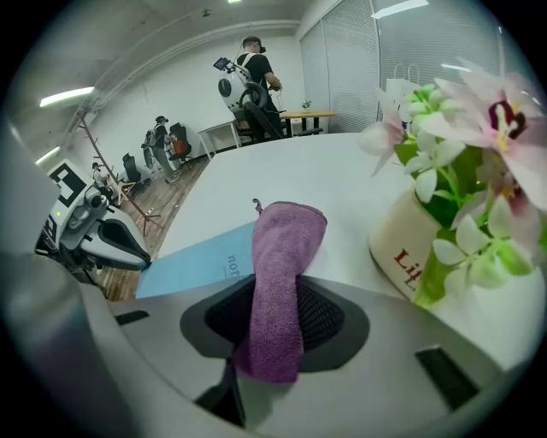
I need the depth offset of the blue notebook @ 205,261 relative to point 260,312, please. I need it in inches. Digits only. 2.6
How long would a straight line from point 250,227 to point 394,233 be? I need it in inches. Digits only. 6.3
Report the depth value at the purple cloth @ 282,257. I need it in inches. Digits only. 3.9
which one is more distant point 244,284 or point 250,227 point 250,227
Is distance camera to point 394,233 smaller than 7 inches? Yes.
